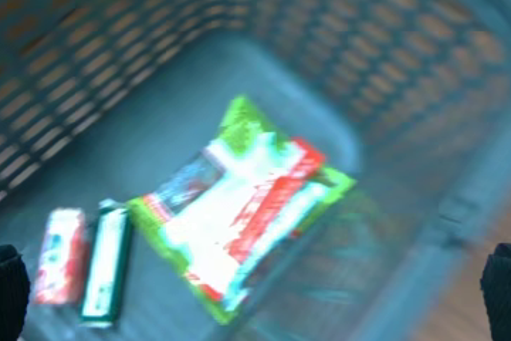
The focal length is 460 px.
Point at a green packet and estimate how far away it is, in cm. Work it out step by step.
Location: (249, 149)
Opposite edges: (174, 267), (290, 139)
Span in the image = √((290 − 174)² + (267 − 139)²) = 173 px
Actual span ≈ 15.9 cm
Distance = focal length × actual span / span in the image = 460 × 15.9 / 173 = 42.3 cm
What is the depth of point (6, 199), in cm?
41.5
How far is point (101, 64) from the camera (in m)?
0.40
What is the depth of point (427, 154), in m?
0.42
